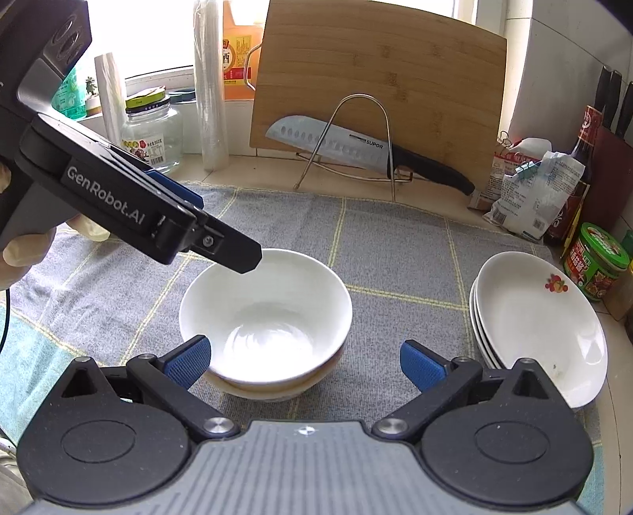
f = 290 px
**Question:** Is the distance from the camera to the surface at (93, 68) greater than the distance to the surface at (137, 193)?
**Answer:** yep

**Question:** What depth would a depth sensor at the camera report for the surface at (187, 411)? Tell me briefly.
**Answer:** Close to 5.8 centimeters.

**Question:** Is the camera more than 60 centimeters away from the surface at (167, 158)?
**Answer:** nope

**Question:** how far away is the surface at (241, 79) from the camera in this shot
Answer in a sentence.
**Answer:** The surface at (241, 79) sits about 41.5 centimeters away.

